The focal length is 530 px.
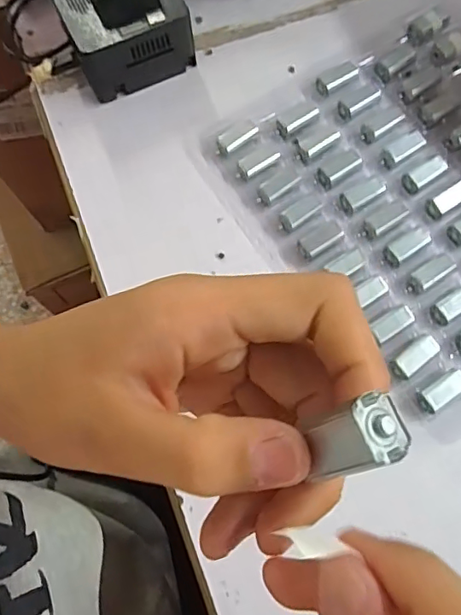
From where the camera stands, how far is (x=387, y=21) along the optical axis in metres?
0.402

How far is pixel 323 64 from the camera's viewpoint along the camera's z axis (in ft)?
1.282

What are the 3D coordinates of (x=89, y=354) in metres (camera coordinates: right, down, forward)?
(-0.036, 0.013, 0.138)

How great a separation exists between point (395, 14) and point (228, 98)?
14.1cm

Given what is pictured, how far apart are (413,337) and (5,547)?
0.241 metres

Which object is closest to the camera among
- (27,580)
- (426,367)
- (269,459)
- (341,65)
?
(269,459)

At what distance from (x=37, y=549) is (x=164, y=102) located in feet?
0.998

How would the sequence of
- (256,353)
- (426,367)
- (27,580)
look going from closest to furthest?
(256,353)
(27,580)
(426,367)

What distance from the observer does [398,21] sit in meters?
0.400

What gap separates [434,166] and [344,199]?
6.4 centimetres

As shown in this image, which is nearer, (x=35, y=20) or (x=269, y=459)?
(x=269, y=459)

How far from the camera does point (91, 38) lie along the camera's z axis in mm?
360

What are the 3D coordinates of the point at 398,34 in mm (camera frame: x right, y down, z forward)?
(122, -195, 396)

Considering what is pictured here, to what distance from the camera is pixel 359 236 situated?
346 millimetres

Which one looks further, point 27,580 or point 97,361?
point 27,580

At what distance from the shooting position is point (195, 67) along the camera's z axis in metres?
0.403

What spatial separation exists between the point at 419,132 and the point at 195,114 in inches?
6.11

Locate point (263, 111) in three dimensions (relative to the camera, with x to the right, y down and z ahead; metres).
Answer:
(0.023, -0.134, 0.378)

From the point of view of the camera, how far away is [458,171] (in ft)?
1.160

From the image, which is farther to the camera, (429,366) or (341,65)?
(341,65)

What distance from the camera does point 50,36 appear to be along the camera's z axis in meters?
0.418

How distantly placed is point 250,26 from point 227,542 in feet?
1.291

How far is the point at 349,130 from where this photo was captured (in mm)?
370
